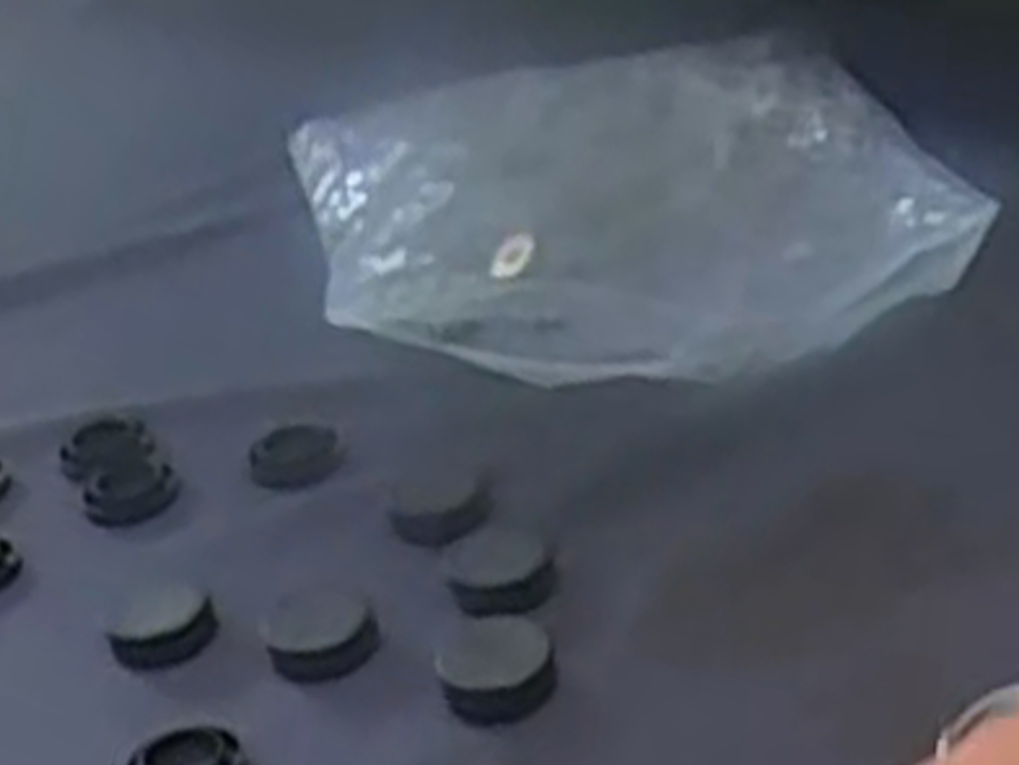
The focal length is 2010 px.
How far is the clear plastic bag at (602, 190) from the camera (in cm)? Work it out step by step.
Endpoints: (324, 310), (1000, 206)
True size ≈ 27.9 cm
Apparent size = sqrt((1000 - 324)^2 + (310 - 206)^2) = 684 px
Distance = focal length * true size / apparent size = 2010 * 27.9 / 684 = 82.0 cm
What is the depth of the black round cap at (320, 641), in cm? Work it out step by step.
Endpoints: (262, 635), (379, 635)
True size ≈ 3.6 cm
Apparent size = 379 - 262 = 117 px
Distance = focal length * true size / apparent size = 2010 * 3.6 / 117 = 61.8 cm
